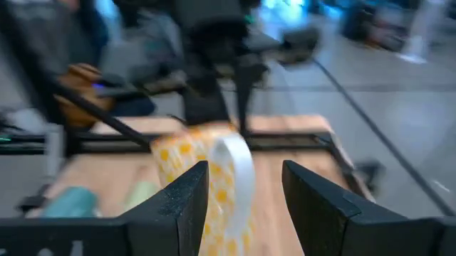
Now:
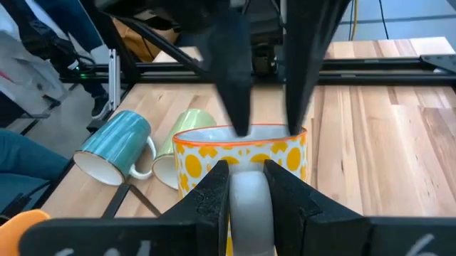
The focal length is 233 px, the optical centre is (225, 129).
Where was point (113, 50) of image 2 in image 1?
[54, 124]
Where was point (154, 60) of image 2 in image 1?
[95, 129]
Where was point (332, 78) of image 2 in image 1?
[255, 146]
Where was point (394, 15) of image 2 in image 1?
[295, 85]
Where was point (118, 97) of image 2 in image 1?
[57, 170]
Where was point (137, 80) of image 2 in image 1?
[78, 151]
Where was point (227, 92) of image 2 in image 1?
moved
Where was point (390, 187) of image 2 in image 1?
hidden
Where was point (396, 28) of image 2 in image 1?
[297, 97]
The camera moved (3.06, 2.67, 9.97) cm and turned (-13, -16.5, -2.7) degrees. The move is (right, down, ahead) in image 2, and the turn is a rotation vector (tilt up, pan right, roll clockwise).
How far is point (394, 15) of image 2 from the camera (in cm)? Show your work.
In image 1: (295, 85)
Lens distortion: small
Corrected for the turn = (295, 85) rotated by (13, 16.5, 2.7) degrees = (392, 21)
Shift in y = 21 - 15 = 6 px, too small to triangulate
Depth by eye ~ 227.0 cm
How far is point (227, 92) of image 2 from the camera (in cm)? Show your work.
In image 1: it moved, so can't triangulate
Depth by eye ~ 11.9 cm
